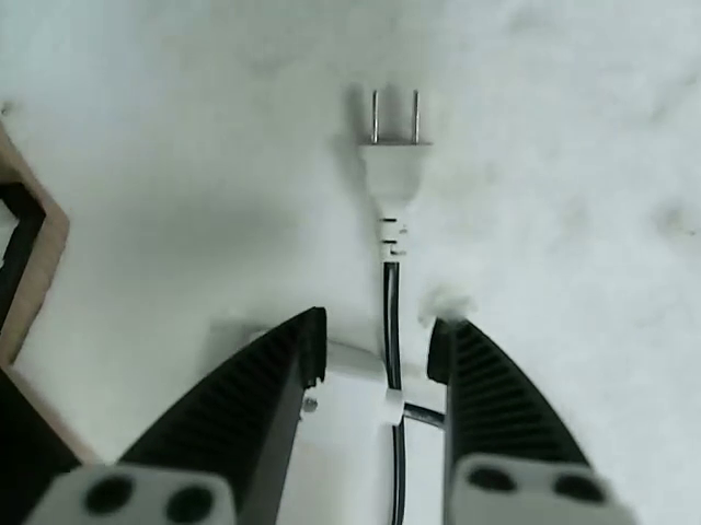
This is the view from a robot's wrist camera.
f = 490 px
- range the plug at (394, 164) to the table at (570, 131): 59 mm.
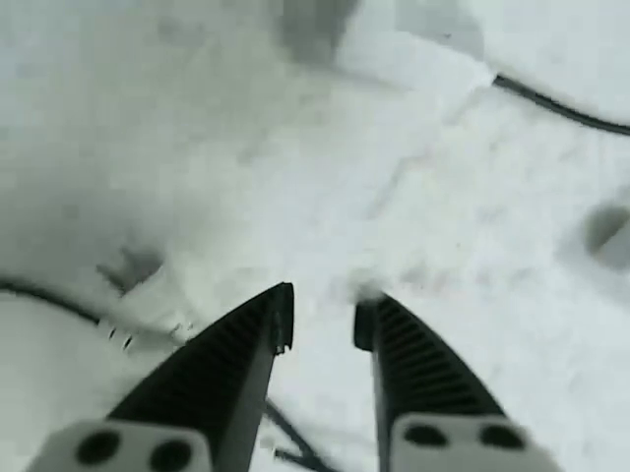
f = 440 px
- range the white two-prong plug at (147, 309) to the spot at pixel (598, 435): 219 mm.
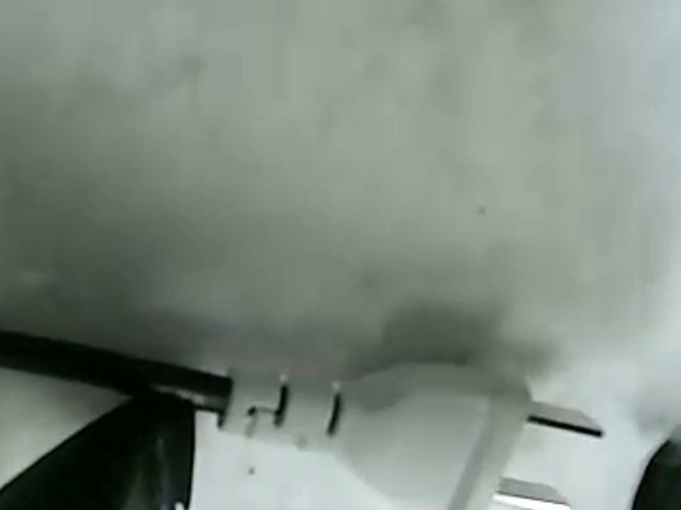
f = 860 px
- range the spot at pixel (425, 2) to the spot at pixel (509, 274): 39 mm.
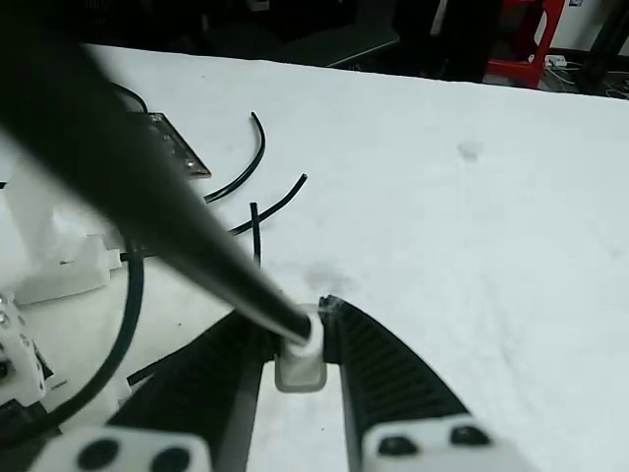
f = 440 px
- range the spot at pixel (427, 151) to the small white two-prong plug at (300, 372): 277 mm.
